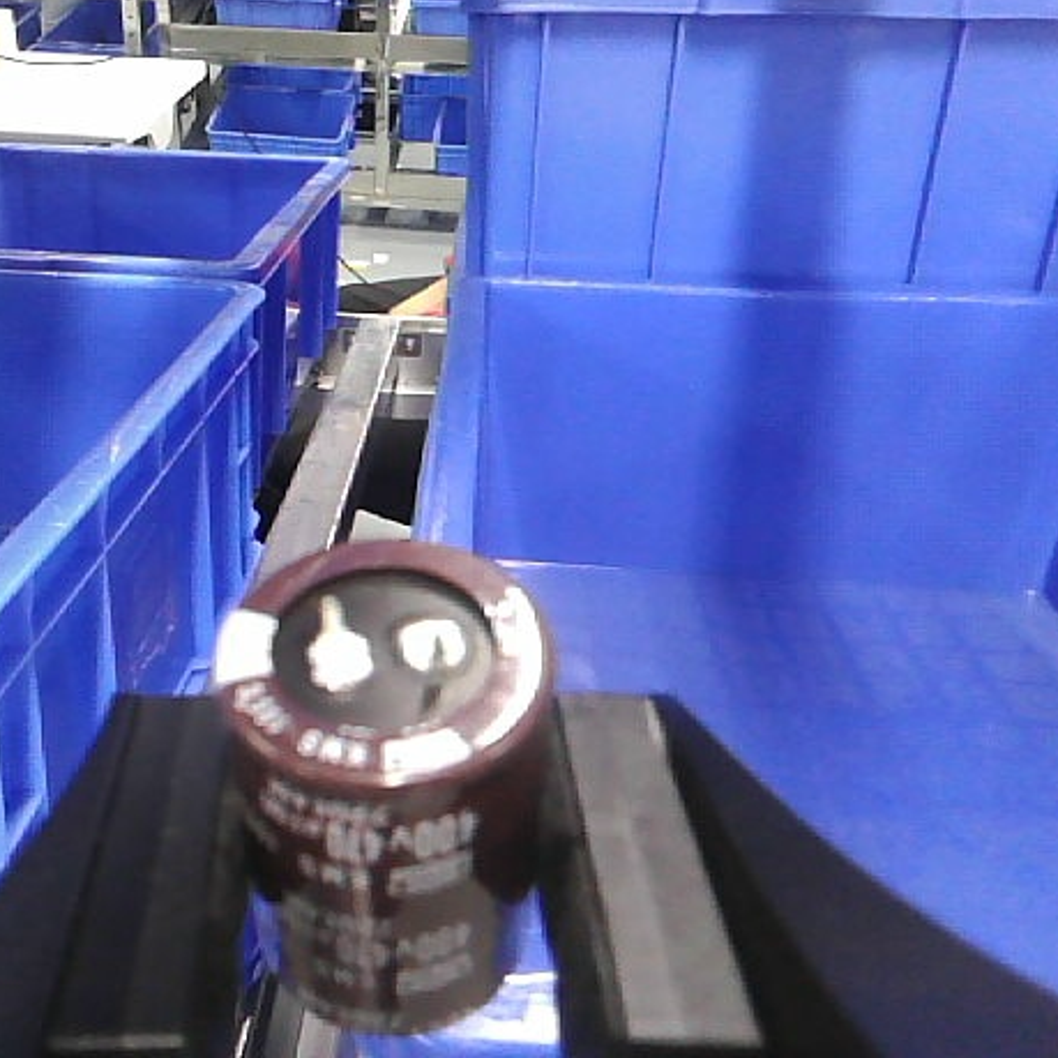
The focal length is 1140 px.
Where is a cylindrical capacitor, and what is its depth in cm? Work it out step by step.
Position in the image: (383, 671)
Endpoints: (245, 814), (544, 757)
Size in pixels = √((544 − 245)² + (814 − 757)²) = 304 px
Real size ≈ 2.5 cm
Distance from the camera = focal length × real size ÷ size in pixels = 1140 × 2.5 ÷ 304 = 9.4 cm
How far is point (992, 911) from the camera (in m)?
0.411
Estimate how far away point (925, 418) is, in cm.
58.3
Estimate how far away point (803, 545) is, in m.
0.615
